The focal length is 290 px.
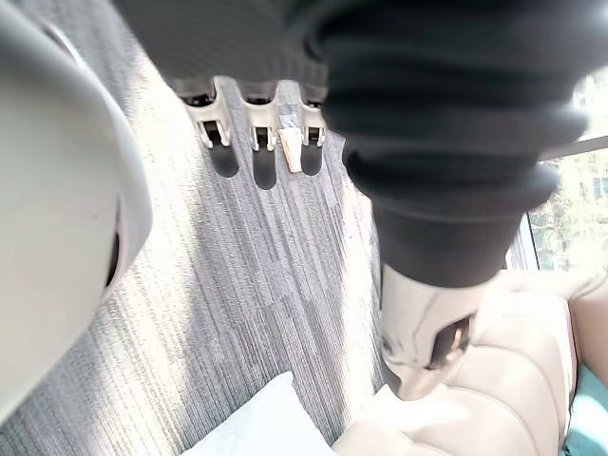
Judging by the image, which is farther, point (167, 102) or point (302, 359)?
point (302, 359)

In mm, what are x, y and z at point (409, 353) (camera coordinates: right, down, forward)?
(38, 45, 110)

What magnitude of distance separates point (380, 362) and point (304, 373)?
0.292 meters

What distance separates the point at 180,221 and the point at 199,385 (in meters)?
0.312

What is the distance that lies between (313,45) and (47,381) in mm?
582

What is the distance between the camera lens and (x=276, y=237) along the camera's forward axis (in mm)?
681

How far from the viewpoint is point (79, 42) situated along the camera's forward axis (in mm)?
466

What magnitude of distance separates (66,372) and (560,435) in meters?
1.036

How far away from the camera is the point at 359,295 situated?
2.760ft

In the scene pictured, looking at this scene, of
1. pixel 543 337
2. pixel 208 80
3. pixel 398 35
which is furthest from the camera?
pixel 543 337

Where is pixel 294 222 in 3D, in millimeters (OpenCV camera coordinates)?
(-41, -32, 718)

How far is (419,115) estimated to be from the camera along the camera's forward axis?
0.049 meters

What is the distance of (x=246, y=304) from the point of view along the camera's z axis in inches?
24.37

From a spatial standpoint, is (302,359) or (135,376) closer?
(135,376)

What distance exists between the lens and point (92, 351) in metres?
0.451

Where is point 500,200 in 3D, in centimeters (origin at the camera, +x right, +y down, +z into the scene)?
(3.4, -0.6, 5.2)

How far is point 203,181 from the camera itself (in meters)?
0.580

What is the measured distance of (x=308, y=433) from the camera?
547 mm

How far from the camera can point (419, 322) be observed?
73 millimetres

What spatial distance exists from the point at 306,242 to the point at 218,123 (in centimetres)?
61.5

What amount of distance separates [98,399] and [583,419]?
48.78 inches

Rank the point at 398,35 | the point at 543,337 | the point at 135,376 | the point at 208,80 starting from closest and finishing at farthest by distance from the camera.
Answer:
the point at 398,35, the point at 208,80, the point at 135,376, the point at 543,337

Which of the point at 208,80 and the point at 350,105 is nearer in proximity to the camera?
the point at 350,105
